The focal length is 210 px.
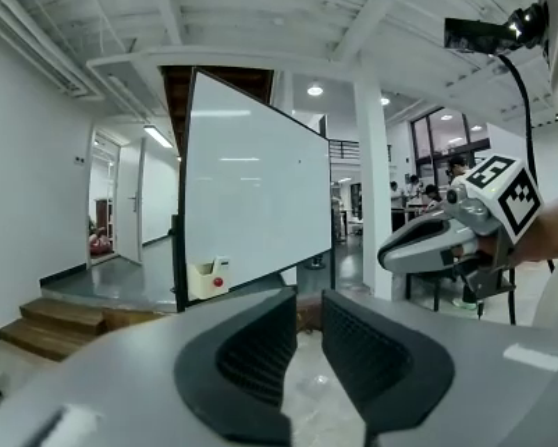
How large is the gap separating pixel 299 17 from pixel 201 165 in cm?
181.9

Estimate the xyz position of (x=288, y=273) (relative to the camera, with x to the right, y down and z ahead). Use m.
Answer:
(0.094, 0.514, 2.149)

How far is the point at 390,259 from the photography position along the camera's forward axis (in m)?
0.21

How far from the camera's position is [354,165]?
4615 mm

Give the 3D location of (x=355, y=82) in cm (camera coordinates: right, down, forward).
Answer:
(87.4, -163.7, 199.4)

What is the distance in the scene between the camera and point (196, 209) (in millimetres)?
761

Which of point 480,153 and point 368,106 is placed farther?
point 480,153

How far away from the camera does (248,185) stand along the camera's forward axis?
3.123 ft

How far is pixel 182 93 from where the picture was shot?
2260mm

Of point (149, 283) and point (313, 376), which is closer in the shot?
point (313, 376)

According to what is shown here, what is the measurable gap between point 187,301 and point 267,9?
2218 millimetres

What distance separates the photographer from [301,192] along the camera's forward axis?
129.6 cm

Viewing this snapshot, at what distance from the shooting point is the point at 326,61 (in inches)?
68.19

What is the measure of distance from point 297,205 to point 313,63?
5.376 feet

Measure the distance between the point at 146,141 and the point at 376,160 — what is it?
3641 millimetres

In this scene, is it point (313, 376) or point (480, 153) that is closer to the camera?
point (313, 376)

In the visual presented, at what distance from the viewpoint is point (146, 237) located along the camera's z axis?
14.467ft

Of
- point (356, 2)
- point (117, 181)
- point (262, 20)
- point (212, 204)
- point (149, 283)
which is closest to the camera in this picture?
point (212, 204)

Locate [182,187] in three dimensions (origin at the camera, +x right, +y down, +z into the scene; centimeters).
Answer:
(-33.9, -11.9, 70.8)

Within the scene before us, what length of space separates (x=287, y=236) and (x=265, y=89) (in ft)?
6.73

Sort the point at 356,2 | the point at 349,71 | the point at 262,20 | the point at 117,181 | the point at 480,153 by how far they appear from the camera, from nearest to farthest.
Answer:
the point at 356,2 → the point at 262,20 → the point at 349,71 → the point at 117,181 → the point at 480,153

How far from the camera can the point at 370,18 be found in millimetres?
1127

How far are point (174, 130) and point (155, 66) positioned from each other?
98.1 centimetres
